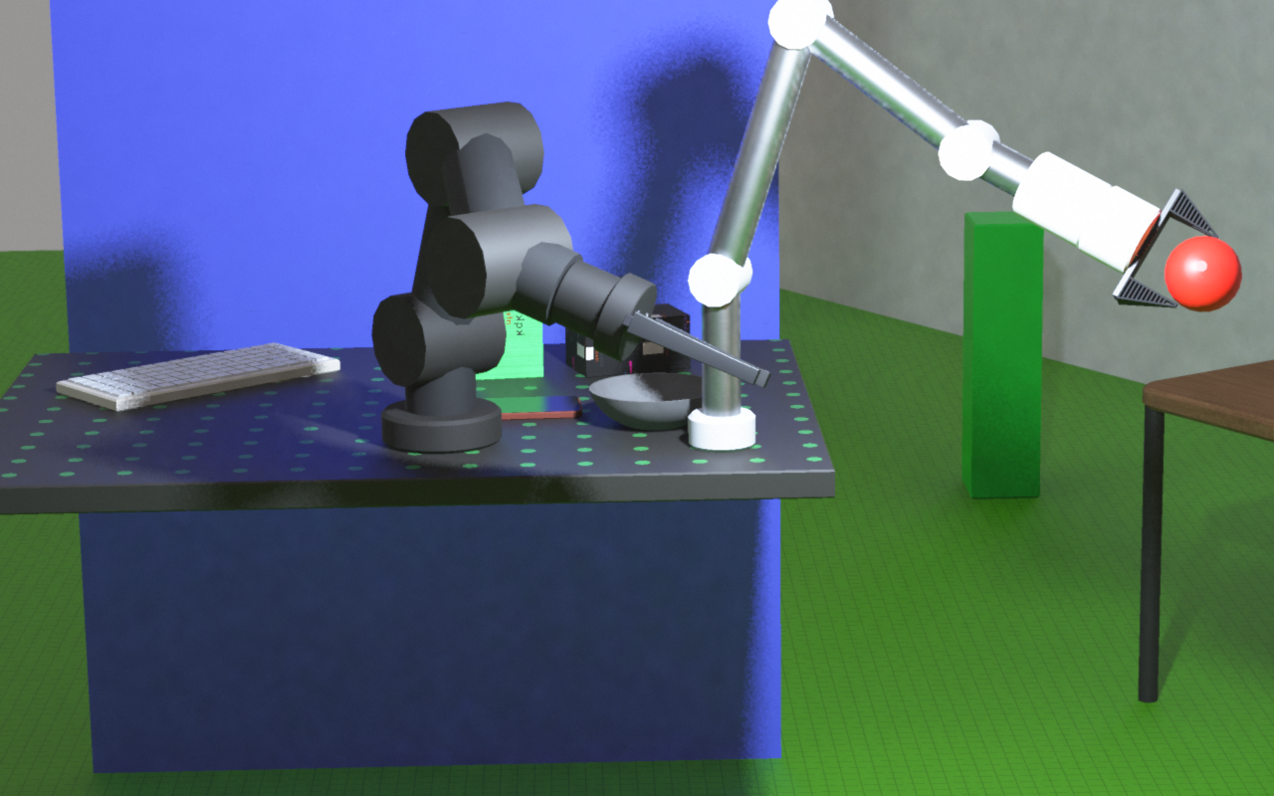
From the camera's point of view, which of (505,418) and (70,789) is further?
(70,789)

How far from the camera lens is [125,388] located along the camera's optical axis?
3.510 metres

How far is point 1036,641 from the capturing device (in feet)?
15.605

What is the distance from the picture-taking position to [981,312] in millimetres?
5489

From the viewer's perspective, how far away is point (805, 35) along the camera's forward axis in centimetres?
313.3

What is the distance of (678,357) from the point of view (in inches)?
143.28

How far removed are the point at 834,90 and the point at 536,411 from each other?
153.06 inches

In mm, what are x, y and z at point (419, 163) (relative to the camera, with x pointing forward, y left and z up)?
(3187, 221, 238)

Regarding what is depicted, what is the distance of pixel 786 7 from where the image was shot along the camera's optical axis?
3.132 metres

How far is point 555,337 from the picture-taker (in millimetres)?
4124

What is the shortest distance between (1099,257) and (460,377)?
26.54 inches

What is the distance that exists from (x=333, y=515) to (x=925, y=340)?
2.910 m

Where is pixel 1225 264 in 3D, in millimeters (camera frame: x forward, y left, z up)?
(3067, -575, 131)

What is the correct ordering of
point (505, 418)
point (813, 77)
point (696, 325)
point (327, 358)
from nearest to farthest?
point (505, 418), point (327, 358), point (696, 325), point (813, 77)

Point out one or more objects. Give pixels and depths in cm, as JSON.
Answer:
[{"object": "keyboard", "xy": [196, 376], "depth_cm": 356.6}]

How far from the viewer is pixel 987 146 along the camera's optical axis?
314.8cm

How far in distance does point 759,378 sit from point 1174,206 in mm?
490

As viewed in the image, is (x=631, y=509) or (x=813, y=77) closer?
(x=631, y=509)
